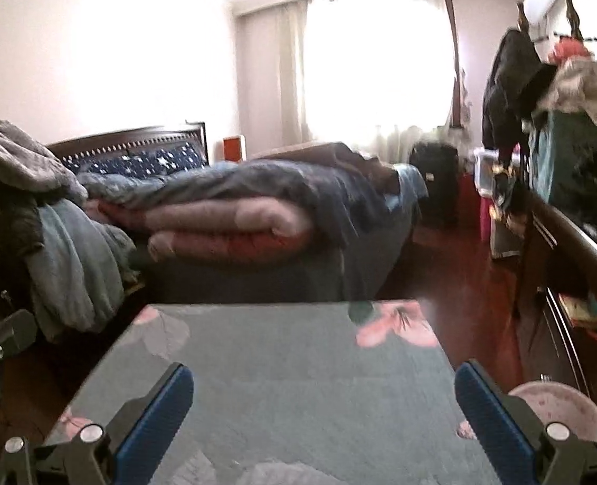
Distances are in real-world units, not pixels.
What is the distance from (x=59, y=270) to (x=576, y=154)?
1389mm

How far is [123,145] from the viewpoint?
231.6 cm

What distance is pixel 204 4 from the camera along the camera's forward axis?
109.47 inches

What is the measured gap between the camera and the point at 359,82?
2978mm

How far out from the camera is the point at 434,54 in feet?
8.43

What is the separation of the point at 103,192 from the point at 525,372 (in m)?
1.86

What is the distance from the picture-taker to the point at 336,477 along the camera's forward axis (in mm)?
267

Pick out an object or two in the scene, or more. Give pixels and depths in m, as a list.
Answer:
- round pink-white bin (562, 409): 0.387 m

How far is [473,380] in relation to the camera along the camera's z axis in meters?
0.09

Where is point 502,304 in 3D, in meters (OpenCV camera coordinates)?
(1.099, 0.320, 1.484)

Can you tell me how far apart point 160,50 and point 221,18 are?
1.09 metres

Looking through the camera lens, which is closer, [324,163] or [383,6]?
[324,163]

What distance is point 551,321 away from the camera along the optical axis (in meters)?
0.75

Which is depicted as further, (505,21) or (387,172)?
(505,21)

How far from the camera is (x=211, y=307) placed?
640 mm

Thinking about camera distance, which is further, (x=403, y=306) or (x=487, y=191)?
(x=487, y=191)

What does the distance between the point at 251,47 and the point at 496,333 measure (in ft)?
12.40

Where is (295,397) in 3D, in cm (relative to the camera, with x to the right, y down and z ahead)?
(-0.6, 20.2, 39.0)
